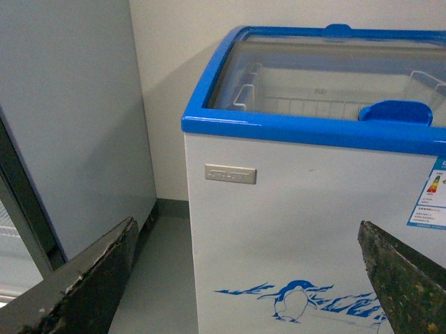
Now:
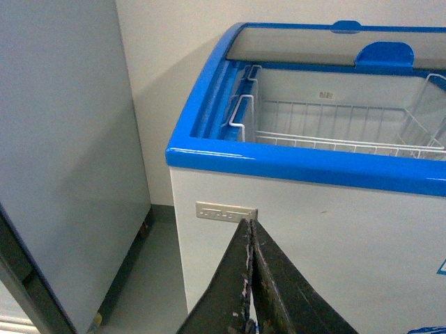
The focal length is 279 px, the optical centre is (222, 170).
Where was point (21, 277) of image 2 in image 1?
[44, 248]
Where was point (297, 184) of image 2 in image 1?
[289, 145]
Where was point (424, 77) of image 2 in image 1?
[408, 74]
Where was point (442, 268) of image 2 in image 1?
[411, 220]
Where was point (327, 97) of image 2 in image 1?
[321, 93]
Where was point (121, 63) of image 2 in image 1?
[133, 63]
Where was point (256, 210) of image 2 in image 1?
[255, 170]
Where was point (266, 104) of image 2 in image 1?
[266, 100]
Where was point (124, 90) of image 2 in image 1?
[134, 88]
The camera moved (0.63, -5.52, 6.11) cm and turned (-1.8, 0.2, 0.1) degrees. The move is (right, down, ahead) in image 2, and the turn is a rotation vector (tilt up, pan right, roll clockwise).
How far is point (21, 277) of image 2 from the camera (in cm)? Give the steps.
Same point in image 1: (44, 248)
Lens distortion: small
Without the rotation = (44, 248) rotated by (1.8, -0.2, -0.1) degrees = (44, 239)
Shift in y = 239 - 277 = -38 px
Pixels from centre = 239 - 170 = 69 px
Depth = (focal length * move down - pixels from centre * move ahead) / shift = (279 * (-5.52) - 69 * 6.11) / (-38) = (-1540.08 - 421.59) / (-38) = -1961.67 / (-38) = 51.6 cm
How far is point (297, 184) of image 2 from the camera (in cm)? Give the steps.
Same point in image 1: (289, 145)
Lens distortion: small
Without the rotation = (289, 145) rotated by (1.8, -0.2, -0.1) degrees = (288, 136)
Shift in y = 136 - 184 = -48 px
Pixels from centre = 136 - 170 = -34 px
Depth = (focal length * move down - pixels from centre * move ahead) / shift = (279 * (-5.52) - (-34) * 6.11) / (-48) = (-1540.08 - (-207.74)) / (-48) = -1332.34 / (-48) = 27.8 cm
